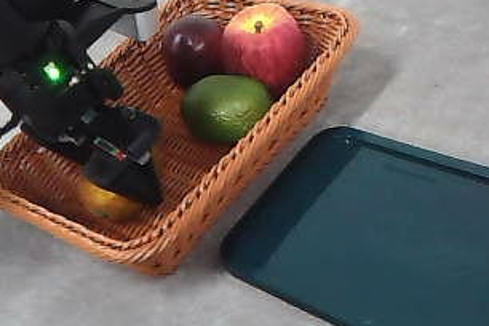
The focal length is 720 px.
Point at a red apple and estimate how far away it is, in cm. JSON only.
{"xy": [262, 43], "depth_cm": 56.1}
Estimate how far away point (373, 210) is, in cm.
51.6
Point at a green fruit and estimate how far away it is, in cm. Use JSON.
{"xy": [226, 107], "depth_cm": 54.9}
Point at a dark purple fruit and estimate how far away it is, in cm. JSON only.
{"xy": [194, 50], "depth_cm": 59.9}
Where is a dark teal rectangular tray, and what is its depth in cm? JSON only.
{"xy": [461, 267], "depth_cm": 46.6}
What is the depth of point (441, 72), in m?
0.60
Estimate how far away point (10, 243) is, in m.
0.59
